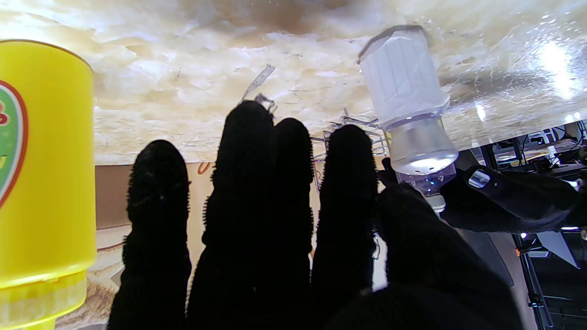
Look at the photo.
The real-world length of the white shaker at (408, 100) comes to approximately 0.098 m.
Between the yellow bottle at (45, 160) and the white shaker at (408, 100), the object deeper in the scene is the white shaker.
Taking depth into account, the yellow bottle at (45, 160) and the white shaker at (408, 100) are 0.196 m apart.
